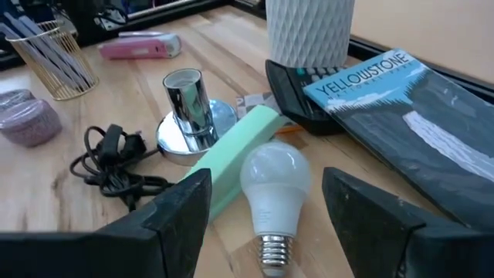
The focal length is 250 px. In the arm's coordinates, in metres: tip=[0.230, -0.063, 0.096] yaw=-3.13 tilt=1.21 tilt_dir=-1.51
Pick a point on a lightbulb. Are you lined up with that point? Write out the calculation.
Lightbulb: at (272, 181)
Spot straight below the gripper: (280, 268)
Offset right in the image ≈ 0.000 m
Offset up in the image ≈ 0.050 m
Image right, in the arm's axes = (cos(yaw), sin(yaw)) = (cos(-3.13), sin(-3.13)) = (-1.000, -0.012)
Image up, in the arm's axes = (-sin(yaw), cos(yaw)) = (0.012, -1.000)
Move = offset right · image right + offset up · image up = 0.000 · (-1.000, -0.012) + 0.050 · (0.012, -1.000) = (0.001, -0.050) m
Goal = tip + move = (0.230, -0.063) + (0.001, -0.050) = (0.231, -0.113) m
Length of the move = √(0.001² + (-0.050)²) = 0.050 m
Lined up (within 0.02 m)? 0.050 ≥ 0.02, so no
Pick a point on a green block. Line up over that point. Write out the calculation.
Green block: at (231, 157)
Spot straight below the gripper: (280, 268)
Offset right in the image ≈ -0.032 m
Offset up in the image ≈ 0.077 m
Image right, in the arm's axes = (cos(yaw), sin(yaw)) = (cos(-3.13), sin(-3.13)) = (-1.000, -0.012)
Image up, in the arm's axes = (-sin(yaw), cos(yaw)) = (0.012, -1.000)
Move = offset right · image right + offset up · image up = -0.032 · (-1.000, -0.012) + 0.077 · (0.012, -1.000) = (0.033, -0.077) m
Goal = tip + move = (0.230, -0.063) + (0.033, -0.077) = (0.263, -0.140) m
Length of the move = √(0.033² + (-0.077)²) = 0.084 m
Lined up to begin with (within 0.02 m)? 0.084 ≥ 0.02, so no
